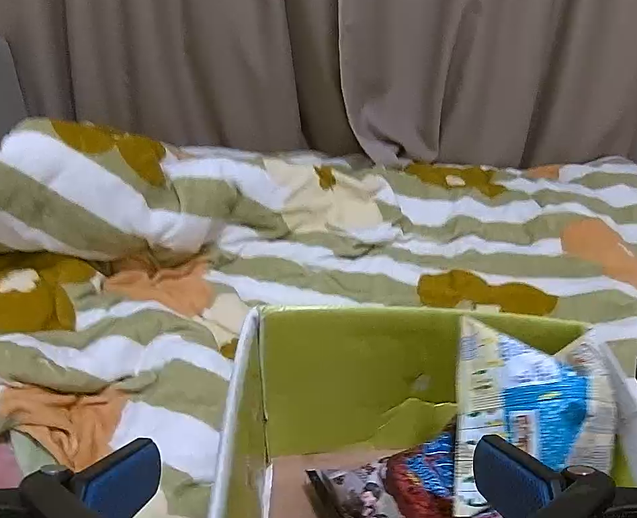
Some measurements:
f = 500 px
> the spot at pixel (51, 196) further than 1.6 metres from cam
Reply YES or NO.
NO
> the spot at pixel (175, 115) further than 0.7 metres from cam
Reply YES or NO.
YES
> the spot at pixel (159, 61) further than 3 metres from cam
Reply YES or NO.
NO
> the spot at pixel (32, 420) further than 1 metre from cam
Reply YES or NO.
NO
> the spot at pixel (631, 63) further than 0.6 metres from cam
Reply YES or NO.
YES
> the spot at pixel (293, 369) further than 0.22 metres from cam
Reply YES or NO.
YES
